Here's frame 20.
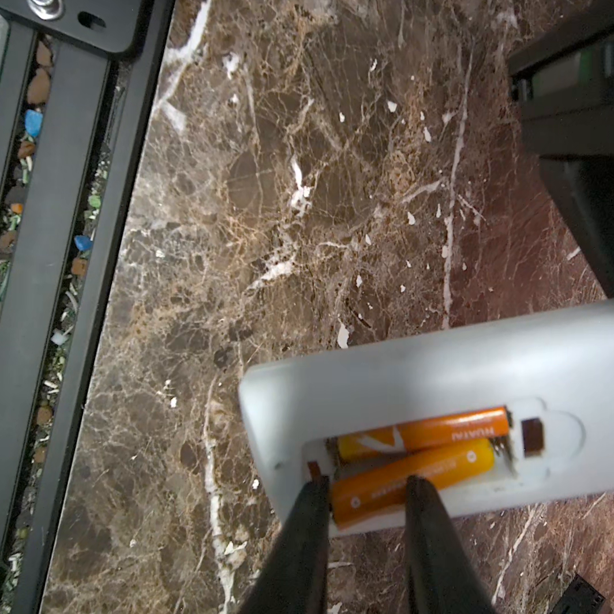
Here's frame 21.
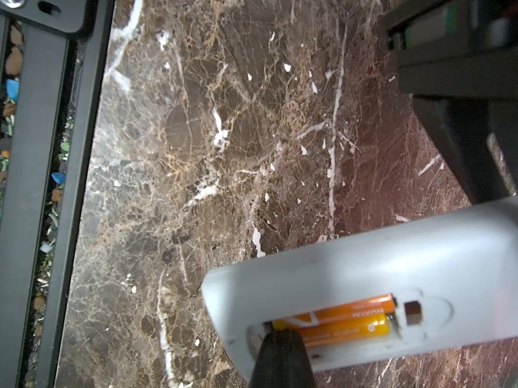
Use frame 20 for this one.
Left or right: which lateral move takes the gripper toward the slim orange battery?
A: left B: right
B: right

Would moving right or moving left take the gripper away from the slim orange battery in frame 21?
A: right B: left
B: left

